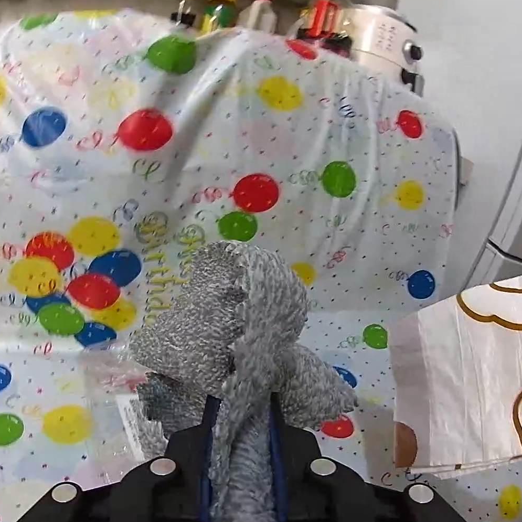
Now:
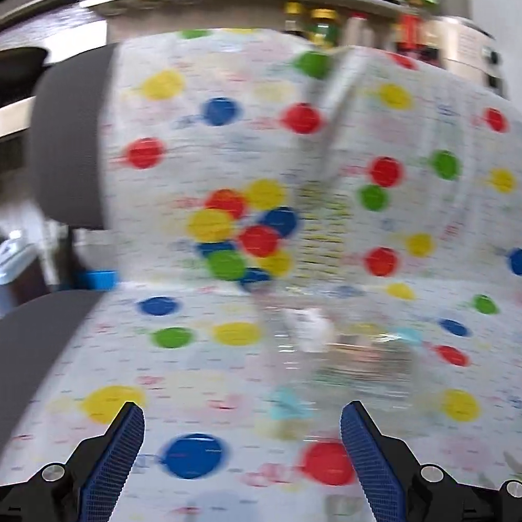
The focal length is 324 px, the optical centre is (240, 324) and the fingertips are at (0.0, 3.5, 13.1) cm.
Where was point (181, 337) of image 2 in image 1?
[11, 429]
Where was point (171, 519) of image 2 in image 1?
out of view
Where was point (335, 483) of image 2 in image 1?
out of view
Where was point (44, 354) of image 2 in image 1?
out of view
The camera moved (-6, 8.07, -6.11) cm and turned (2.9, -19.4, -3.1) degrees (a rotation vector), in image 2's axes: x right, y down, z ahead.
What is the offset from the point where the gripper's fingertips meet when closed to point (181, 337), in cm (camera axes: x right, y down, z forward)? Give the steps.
In image 1: (11, 429)
Lens distortion: too large to triangulate
Depth: about 32.8 cm
Right of the camera = (x - centre x) * depth / focal length = (181 - 240) * 32.8 / 324 = -6.0 cm
Down from the camera = (y - centre y) * depth / focal length = (337 - 324) * 32.8 / 324 = 1.3 cm
From the fingertips = (right, down, depth) - fingertips = (-6.0, 1.3, 32.8) - (0.0, 3.5, 13.1) = (-6.0, -2.2, 19.7) cm
Is that point where the fingertips would close? no
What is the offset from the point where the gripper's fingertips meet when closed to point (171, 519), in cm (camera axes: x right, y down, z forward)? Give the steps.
In image 1: out of view, so can't triangulate
Depth: about 16.9 cm
Right of the camera: about -4.2 cm
Down from the camera: about 12.0 cm
From the fingertips = (right, down, depth) - fingertips = (-4.2, 12.0, 16.9) - (0.0, 3.5, 13.1) = (-4.2, 8.5, 3.8) cm
Is that point where the fingertips would close? no
